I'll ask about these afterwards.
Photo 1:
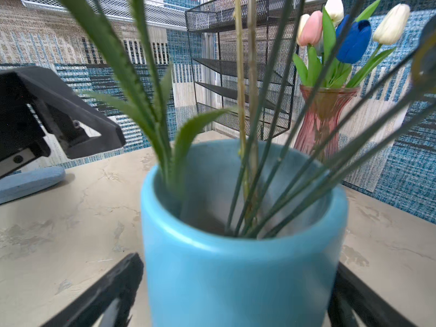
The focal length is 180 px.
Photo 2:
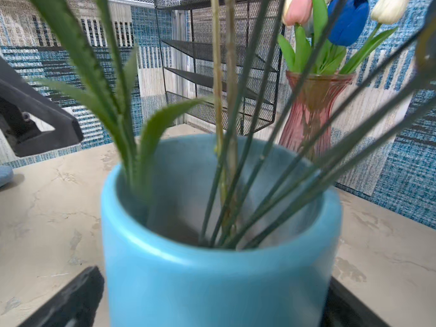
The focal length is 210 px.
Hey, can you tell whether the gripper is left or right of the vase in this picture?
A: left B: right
A: left
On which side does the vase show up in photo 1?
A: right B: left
A: right
